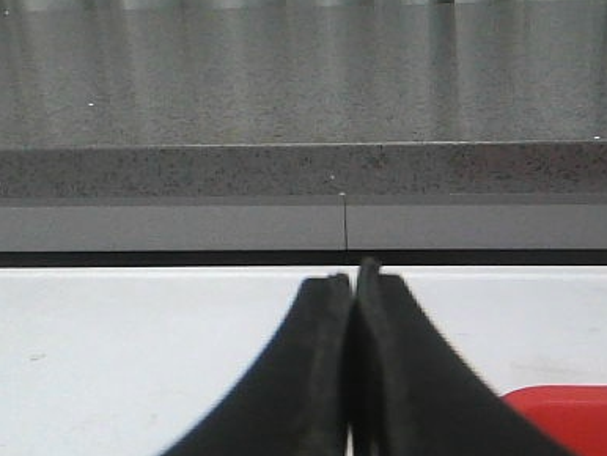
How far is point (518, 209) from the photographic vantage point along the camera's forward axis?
21.87 inches

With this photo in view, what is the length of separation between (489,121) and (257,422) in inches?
20.39

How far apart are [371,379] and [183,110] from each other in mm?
567

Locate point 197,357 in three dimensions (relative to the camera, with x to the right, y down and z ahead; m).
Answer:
(-0.065, 0.079, 0.491)

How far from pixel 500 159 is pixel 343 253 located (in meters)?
0.142

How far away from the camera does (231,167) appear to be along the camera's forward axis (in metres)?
0.560

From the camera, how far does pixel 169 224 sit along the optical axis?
0.595m

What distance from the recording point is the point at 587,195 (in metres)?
0.530

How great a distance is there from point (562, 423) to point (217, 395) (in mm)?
189

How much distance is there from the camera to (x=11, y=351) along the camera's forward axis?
0.513m

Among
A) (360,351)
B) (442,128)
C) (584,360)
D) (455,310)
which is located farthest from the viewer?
(442,128)

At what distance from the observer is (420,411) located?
0.081 meters

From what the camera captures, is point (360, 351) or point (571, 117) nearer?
point (360, 351)

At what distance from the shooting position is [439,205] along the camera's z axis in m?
0.562

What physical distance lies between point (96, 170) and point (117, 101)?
0.128m

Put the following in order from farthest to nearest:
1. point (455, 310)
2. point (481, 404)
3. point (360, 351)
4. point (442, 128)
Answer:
point (442, 128)
point (455, 310)
point (360, 351)
point (481, 404)

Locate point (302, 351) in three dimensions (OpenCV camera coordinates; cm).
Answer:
(0.0, 1.5, 9.8)

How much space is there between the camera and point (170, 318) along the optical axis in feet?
1.753

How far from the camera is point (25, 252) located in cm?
62.3

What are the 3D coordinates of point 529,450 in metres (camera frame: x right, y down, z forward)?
(0.021, 0.021, 0.074)

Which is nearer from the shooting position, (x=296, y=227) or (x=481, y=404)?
(x=481, y=404)

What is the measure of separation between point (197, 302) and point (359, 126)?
0.570 ft

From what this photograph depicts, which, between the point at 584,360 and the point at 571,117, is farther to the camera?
the point at 571,117
